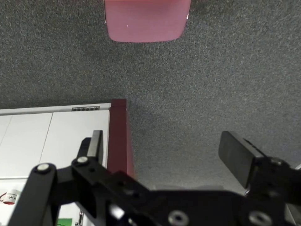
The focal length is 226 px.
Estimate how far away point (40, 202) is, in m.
0.086
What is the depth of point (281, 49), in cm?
185.0
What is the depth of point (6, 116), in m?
2.391
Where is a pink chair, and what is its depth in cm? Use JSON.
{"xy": [146, 22], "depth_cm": 117.4}
